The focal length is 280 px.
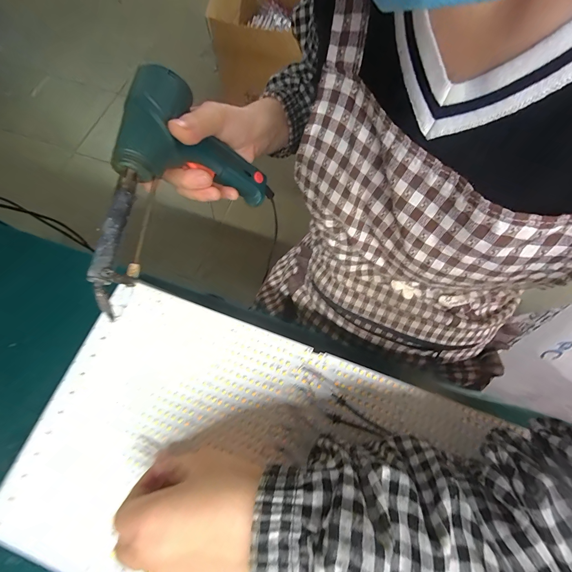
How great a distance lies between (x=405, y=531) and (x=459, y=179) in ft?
0.669

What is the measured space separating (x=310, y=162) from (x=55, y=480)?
35.1cm

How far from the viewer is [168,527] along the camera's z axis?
6.34 inches

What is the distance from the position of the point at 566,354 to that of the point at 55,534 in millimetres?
705

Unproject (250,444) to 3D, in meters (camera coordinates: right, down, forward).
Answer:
(-0.032, 0.143, 0.249)

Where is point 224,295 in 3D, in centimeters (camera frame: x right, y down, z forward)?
(-22.2, 3.5, 100.4)

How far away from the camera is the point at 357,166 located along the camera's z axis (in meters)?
0.218

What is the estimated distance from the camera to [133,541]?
16.7cm

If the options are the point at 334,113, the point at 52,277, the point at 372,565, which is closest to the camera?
the point at 372,565

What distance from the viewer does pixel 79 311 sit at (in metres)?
0.337

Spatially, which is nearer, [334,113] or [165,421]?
[334,113]

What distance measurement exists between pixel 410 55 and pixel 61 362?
416 millimetres

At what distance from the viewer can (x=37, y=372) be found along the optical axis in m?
0.297

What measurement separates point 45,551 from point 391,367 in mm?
382

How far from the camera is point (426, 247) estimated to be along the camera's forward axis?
0.686 ft

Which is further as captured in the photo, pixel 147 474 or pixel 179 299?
pixel 179 299

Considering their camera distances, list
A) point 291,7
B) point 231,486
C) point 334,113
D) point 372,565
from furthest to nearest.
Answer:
point 291,7 → point 334,113 → point 231,486 → point 372,565

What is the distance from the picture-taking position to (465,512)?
0.147 metres

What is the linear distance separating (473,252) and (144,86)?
269 mm

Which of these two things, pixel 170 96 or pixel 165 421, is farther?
pixel 165 421

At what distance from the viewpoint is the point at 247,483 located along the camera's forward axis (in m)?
0.171

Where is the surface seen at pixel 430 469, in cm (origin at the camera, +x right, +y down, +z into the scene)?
(9.2, 11.7, 17.5)

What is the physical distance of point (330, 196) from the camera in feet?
0.777
